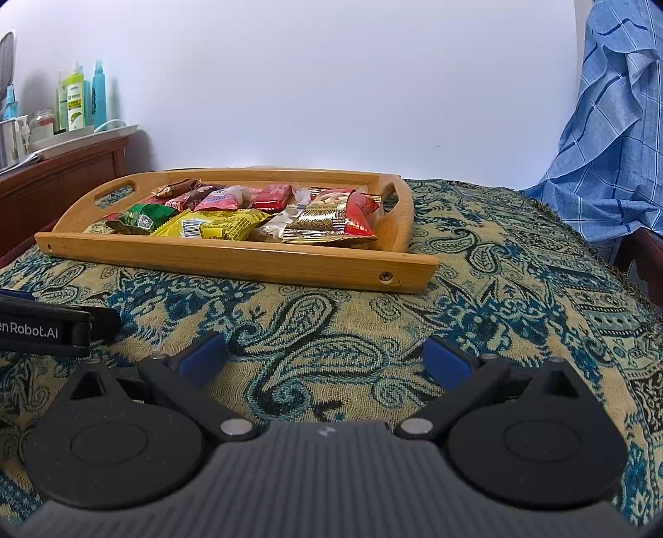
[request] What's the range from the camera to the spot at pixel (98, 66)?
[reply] about 48.6 cm
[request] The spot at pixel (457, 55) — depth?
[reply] about 47.6 cm
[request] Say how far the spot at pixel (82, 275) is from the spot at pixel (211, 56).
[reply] about 56.6 cm
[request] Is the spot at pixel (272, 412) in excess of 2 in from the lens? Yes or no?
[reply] yes
